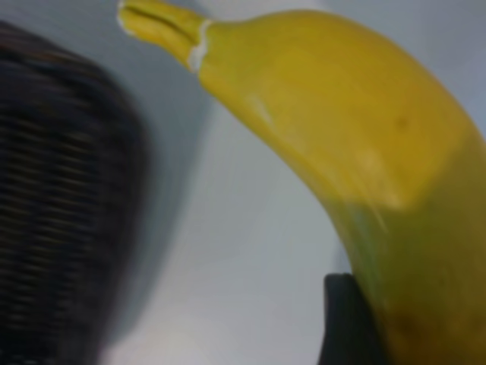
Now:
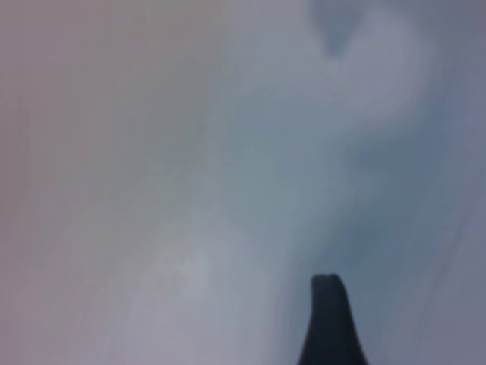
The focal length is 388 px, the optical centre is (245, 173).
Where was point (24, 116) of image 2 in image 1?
[177, 185]
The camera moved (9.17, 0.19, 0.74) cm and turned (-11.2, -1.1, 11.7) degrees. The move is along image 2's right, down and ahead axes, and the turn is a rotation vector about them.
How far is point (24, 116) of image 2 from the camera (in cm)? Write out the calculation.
In image 1: (177, 185)
Lens distortion: small
Corrected for the turn = (177, 185) rotated by (11.2, 1.1, -11.7) degrees = (180, 122)
Parallax in x = 180 - 24 = 156 px
Pixels from centre = 180 - 245 = -65 px
Depth = (focal length * move right - pixels from centre * move ahead) / parallax = (388 * 9.17 - (-65) * 0.74) / 156 = (3557.96 - (-48.1)) / 156 = 3606.06 / 156 = 23.1 cm
